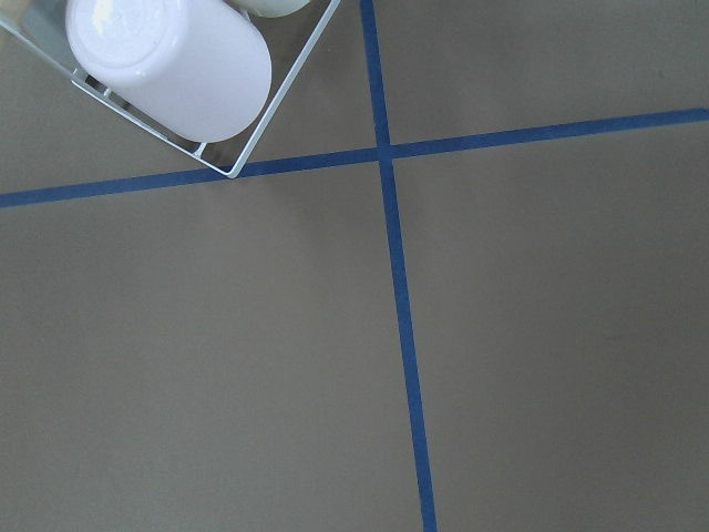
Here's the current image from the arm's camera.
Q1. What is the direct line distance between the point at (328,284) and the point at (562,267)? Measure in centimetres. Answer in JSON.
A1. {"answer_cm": 17.2}

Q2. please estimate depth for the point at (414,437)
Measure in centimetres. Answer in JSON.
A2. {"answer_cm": 37.9}

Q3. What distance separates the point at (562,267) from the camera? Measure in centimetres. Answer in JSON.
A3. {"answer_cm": 37.8}

